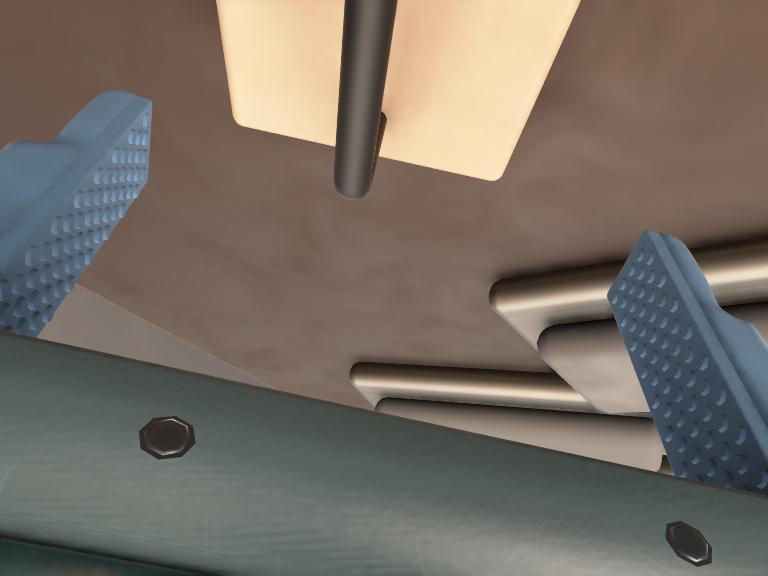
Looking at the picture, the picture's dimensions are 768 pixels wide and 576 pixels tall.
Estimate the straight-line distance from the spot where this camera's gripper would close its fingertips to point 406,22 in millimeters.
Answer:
50

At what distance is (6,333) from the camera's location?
0.06 m

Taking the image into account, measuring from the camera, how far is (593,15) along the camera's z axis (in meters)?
0.19

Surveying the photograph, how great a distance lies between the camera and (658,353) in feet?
0.44

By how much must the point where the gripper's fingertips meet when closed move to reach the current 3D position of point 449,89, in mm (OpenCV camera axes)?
(15, -36, 33)

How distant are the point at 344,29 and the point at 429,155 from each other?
83 millimetres

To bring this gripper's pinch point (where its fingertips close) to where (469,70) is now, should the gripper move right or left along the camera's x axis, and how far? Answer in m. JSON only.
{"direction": "right", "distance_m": 0.019}

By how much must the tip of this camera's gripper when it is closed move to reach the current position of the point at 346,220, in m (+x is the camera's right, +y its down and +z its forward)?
(-0.020, -0.012, 0.156)

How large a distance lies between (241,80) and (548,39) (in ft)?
0.29

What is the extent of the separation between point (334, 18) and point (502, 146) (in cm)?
6.3

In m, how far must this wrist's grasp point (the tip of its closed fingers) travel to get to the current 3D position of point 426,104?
0.05

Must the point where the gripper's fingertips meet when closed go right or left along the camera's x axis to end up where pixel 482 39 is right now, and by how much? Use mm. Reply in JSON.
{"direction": "right", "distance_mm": 21}

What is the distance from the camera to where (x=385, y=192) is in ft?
0.93

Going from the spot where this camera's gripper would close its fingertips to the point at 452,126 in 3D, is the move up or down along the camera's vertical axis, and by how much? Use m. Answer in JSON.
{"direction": "up", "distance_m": 0.029}

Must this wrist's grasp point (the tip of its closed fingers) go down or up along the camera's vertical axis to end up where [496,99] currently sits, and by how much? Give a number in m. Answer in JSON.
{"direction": "up", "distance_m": 0.033}

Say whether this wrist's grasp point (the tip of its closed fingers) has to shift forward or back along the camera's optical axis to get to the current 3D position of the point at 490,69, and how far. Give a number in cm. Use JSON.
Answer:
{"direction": "forward", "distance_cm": 2.4}

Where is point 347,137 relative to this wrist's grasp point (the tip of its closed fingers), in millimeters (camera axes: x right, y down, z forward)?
(-12, -16, 5)

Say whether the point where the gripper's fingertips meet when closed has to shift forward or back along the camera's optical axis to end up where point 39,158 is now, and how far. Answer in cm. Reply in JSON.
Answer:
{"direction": "back", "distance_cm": 4.2}

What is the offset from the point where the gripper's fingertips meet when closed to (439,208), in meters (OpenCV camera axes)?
(0.021, -0.015, 0.134)

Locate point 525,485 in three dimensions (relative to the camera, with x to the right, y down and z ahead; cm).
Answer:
(1.4, 1.9, 6.5)
